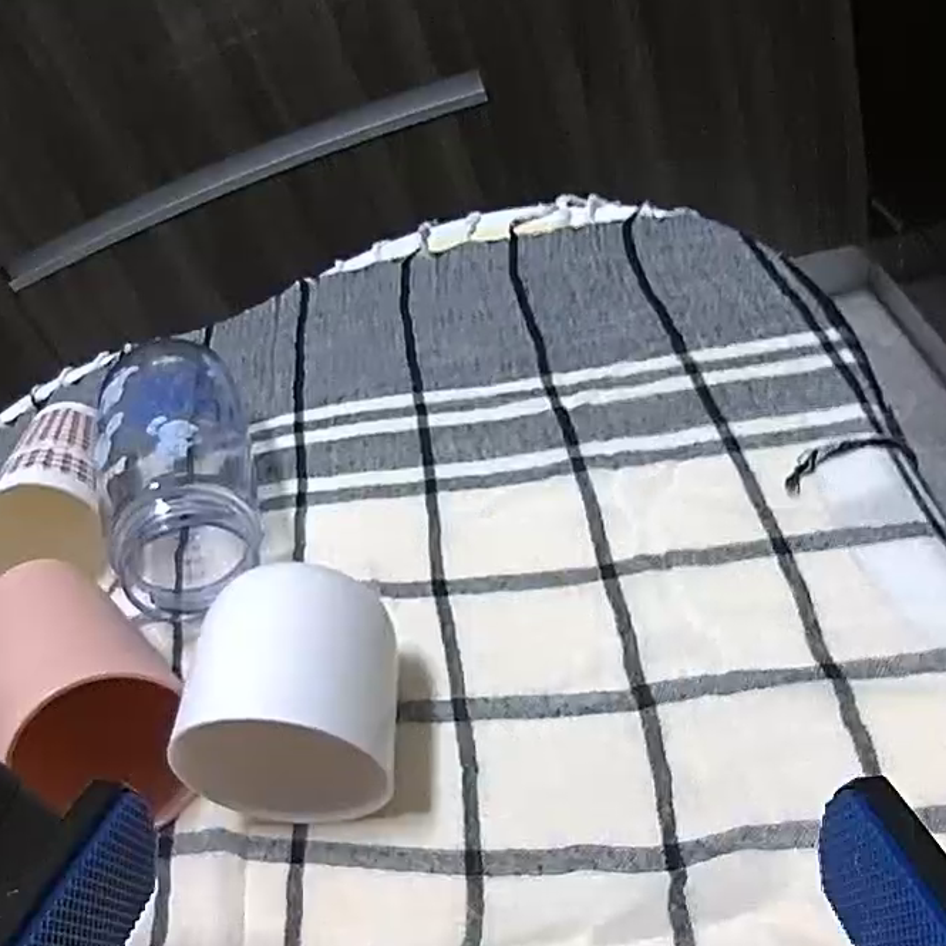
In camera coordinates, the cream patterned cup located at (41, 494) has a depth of 32.9cm.
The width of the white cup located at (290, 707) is 6.1cm.
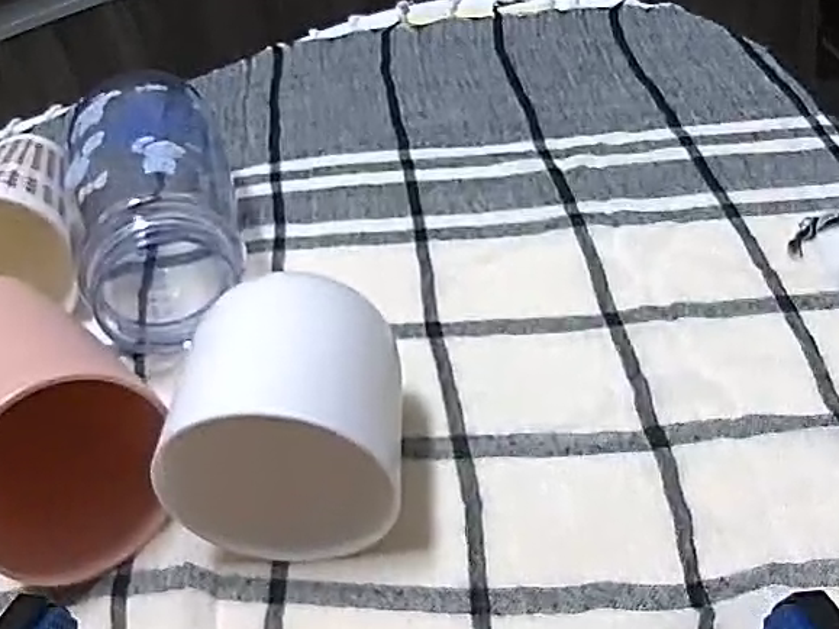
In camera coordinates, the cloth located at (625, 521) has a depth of 24.0cm.
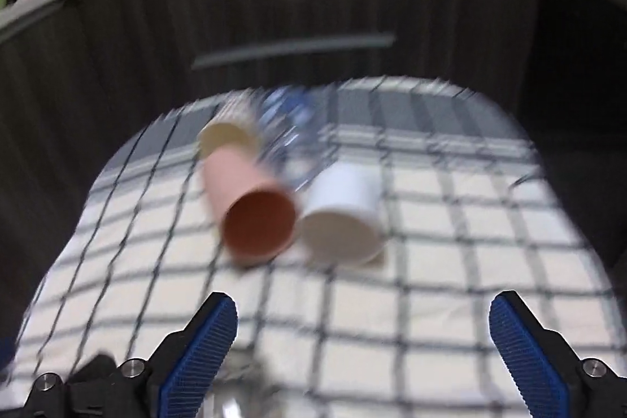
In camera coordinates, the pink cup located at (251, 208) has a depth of 28.8cm.
